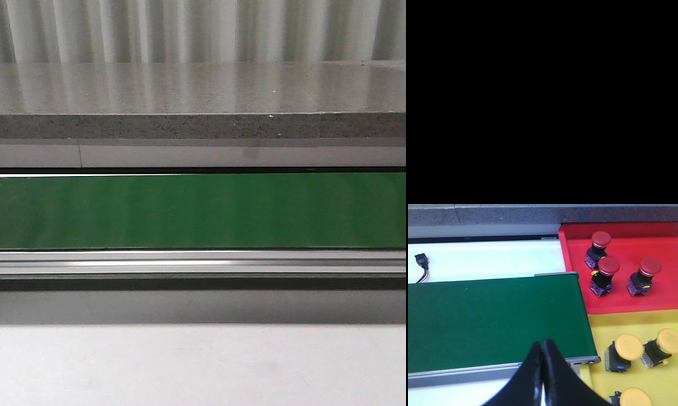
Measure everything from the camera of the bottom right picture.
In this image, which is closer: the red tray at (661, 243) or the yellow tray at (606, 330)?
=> That would be the yellow tray.
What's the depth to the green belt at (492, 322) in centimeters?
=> 31 centimetres from the camera.
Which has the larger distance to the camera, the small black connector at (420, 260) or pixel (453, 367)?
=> The small black connector at (420, 260) is deeper.
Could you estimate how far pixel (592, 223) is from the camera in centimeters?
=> Close to 48 centimetres.
